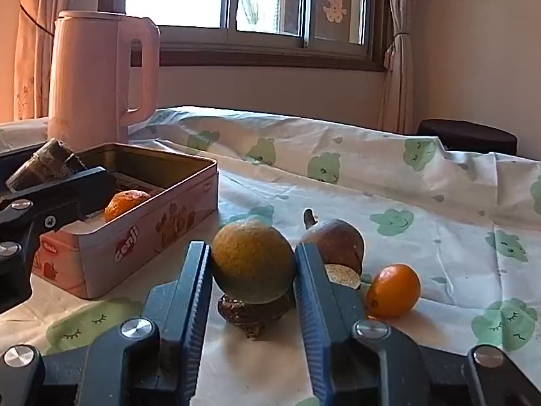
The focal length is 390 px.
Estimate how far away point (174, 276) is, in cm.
27.2
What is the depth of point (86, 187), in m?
0.151
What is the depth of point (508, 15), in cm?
196.5
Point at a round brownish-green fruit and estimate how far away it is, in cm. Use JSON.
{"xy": [253, 260], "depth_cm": 10.5}
